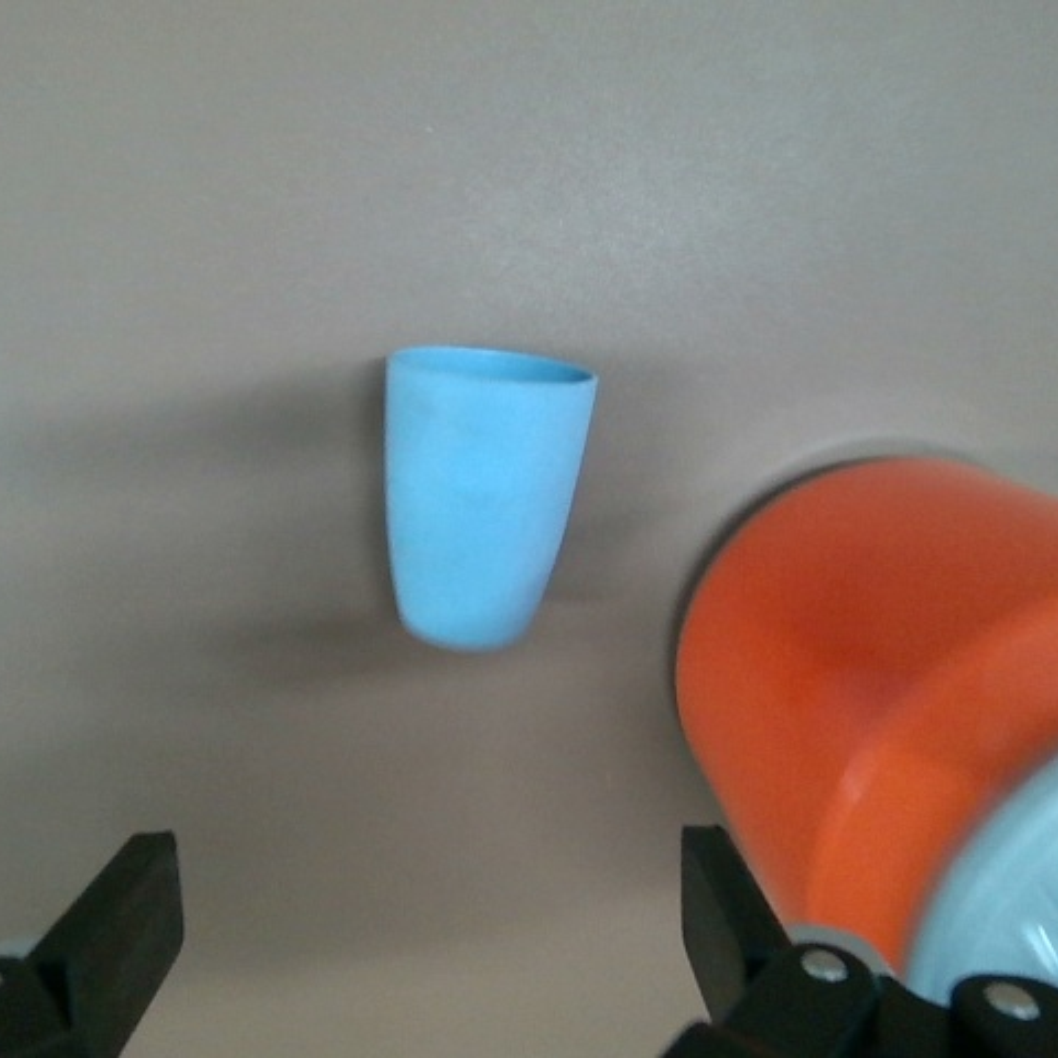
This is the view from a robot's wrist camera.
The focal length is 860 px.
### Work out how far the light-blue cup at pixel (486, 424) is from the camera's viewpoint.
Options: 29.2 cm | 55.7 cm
29.2 cm

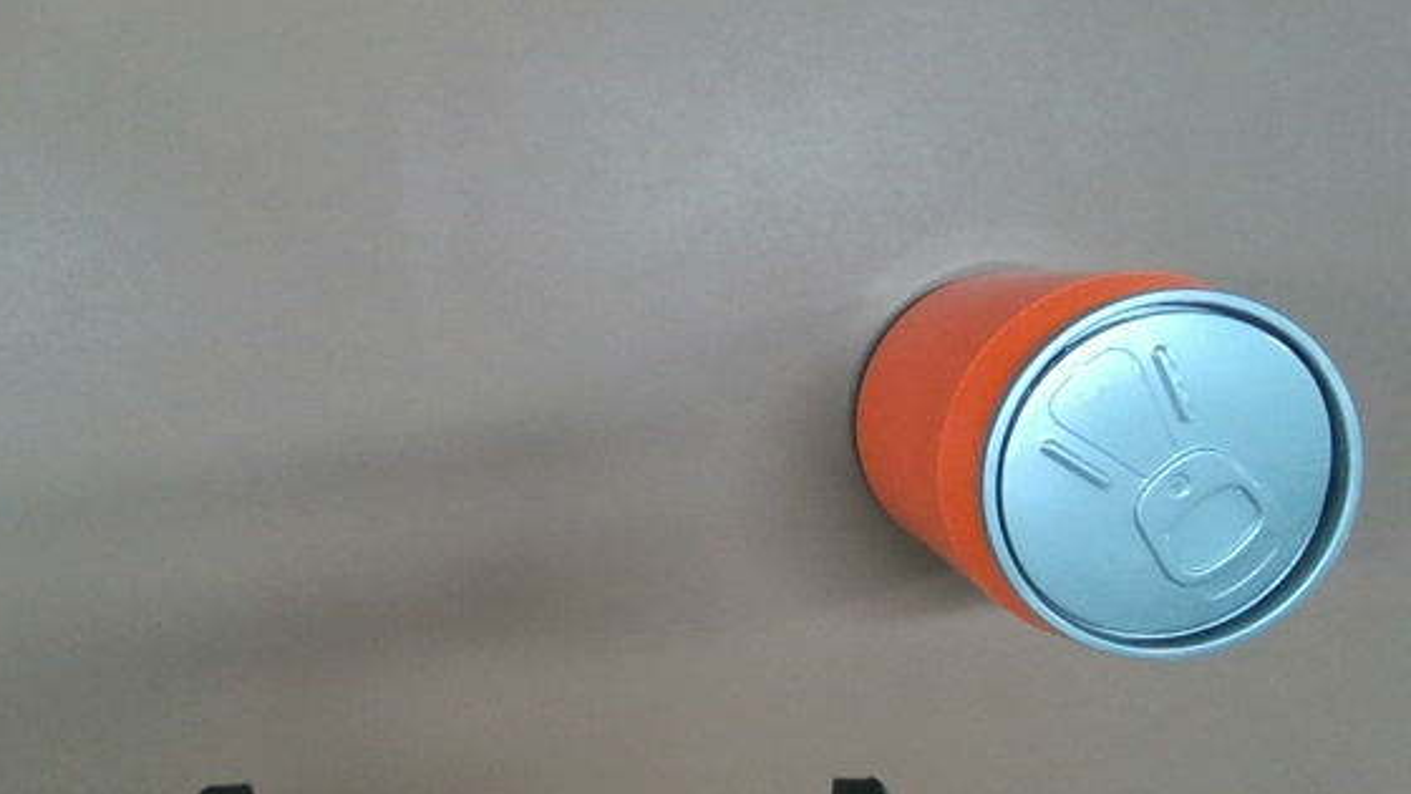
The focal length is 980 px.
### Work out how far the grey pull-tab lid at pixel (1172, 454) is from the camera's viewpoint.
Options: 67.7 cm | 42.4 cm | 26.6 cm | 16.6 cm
42.4 cm

